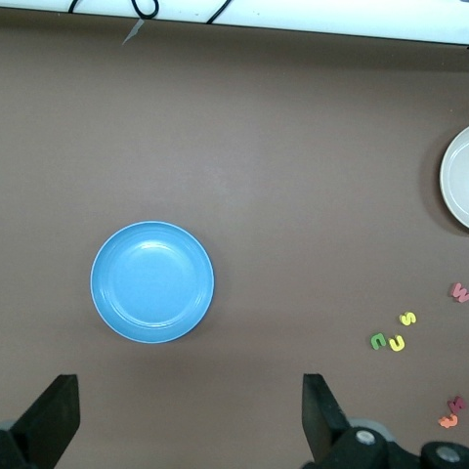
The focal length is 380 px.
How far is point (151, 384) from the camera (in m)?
0.634
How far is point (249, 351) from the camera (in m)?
0.641
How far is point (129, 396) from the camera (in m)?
0.632
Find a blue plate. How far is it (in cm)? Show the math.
Position in the image: (151, 282)
Edges: (108, 238), (195, 325)
Apparent size = √((195 − 108)² + (325 − 238)²) = 123 px
Physical size ≈ 19.9 cm
Depth = focal length × physical size ÷ apparent size = 380 × 19.9 ÷ 123 = 61.5 cm
